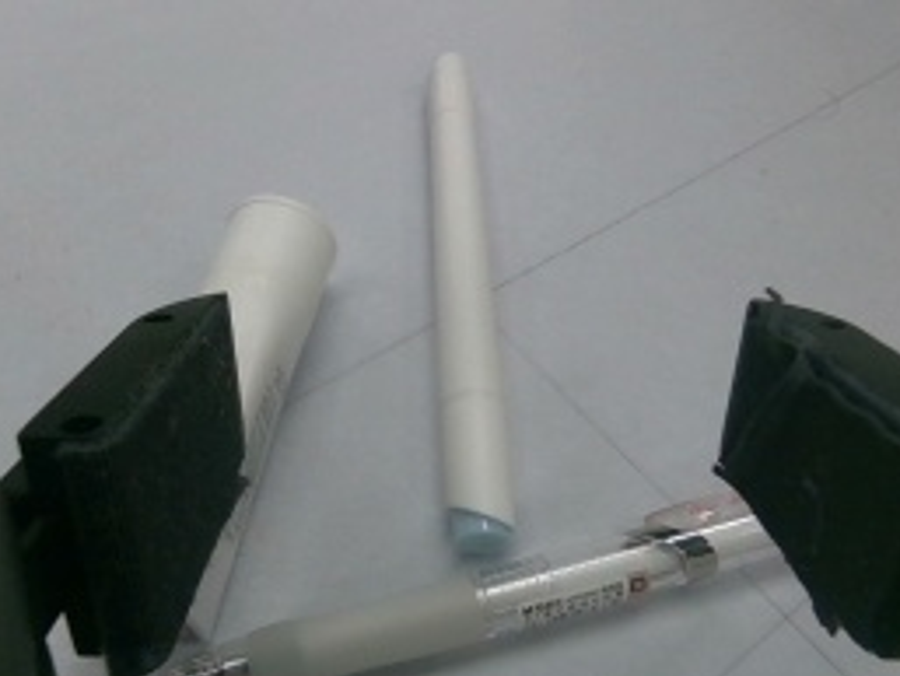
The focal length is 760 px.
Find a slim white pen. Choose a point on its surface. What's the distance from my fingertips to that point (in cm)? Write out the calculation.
Where the fingertips would meet: pixel (467, 387), depth ≈ 10.8 cm
Slim white pen: pixel (698, 534), depth ≈ 13.5 cm
Forward = object depth - fingertip depth = 13.5 - 10.8 = 2.7 cm
Right of the fingertips ≈ 4.2 cm
Down from the fingertips ≈ 2.5 cm
Distance = sqrt(forward^2 + right^2 + down^2) = sqrt(2.7^2 + 4.2^2 + 2.5^2) = 5.6 cm
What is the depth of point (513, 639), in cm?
13.4
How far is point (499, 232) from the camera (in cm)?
19.0
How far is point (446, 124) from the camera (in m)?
0.201
